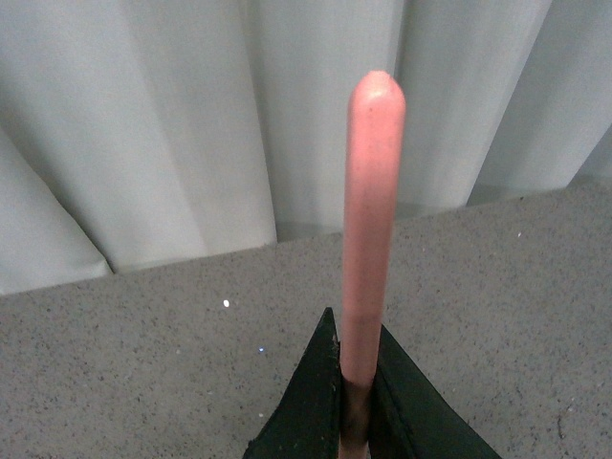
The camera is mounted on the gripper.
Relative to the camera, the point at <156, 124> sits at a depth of 26.0 centimeters.
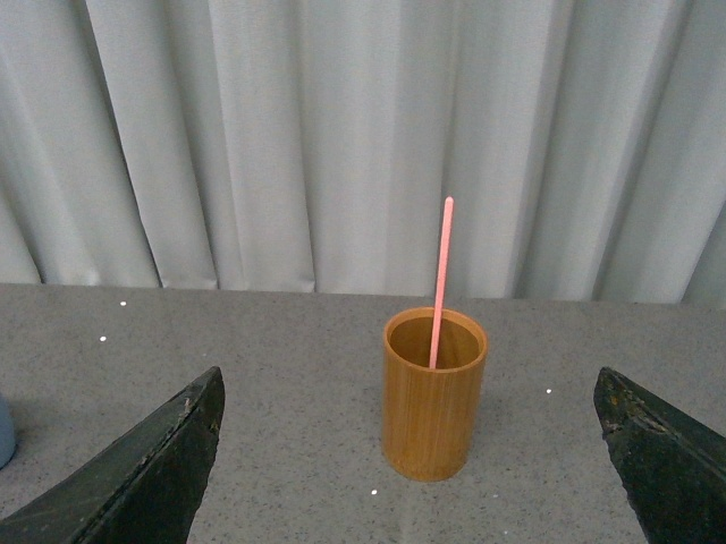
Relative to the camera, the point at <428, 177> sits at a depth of 55.9 centimeters.
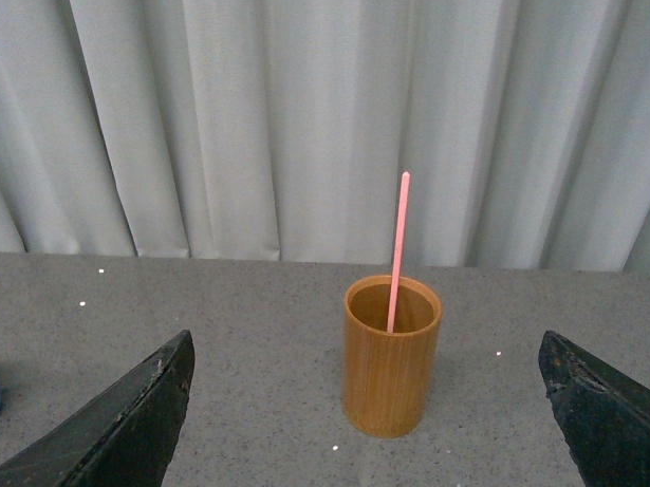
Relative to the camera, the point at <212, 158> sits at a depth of 55.1 centimeters.
